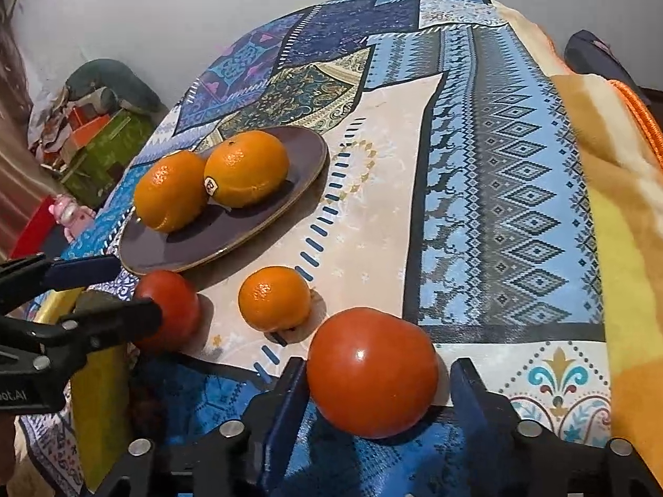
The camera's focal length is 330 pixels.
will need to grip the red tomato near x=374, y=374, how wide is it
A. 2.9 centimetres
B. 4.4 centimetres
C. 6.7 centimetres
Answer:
B
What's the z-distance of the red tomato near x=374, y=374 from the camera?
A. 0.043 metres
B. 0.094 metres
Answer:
B
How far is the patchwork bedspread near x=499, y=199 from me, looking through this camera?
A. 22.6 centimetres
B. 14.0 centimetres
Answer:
B
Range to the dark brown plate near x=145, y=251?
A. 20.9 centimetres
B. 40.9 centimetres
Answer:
A
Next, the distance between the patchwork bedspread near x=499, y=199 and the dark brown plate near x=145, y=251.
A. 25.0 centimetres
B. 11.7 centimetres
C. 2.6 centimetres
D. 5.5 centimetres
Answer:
A
